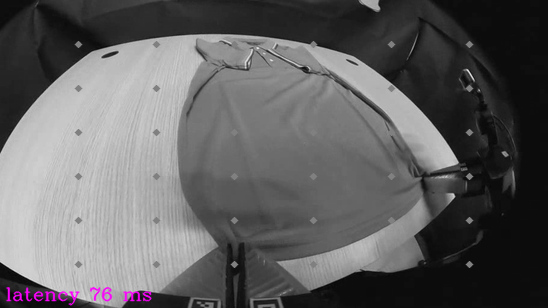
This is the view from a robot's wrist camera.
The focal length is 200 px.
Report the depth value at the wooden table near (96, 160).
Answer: approx. 5.3 inches
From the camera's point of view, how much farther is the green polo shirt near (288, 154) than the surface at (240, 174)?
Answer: approx. 1.2 inches
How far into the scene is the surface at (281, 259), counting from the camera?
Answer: approx. 5.2 inches
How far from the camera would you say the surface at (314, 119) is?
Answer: approx. 9.6 inches
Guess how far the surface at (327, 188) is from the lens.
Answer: approx. 7.1 inches
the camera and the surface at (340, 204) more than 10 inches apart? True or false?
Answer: false
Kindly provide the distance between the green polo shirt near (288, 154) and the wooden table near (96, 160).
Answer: approx. 8.0 inches
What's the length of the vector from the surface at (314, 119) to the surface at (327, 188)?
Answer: approx. 4.3 inches
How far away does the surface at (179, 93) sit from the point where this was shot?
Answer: approx. 9.1 inches
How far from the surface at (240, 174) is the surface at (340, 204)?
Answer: approx. 4.0 inches
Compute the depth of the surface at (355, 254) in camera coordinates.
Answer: approx. 5.8 inches
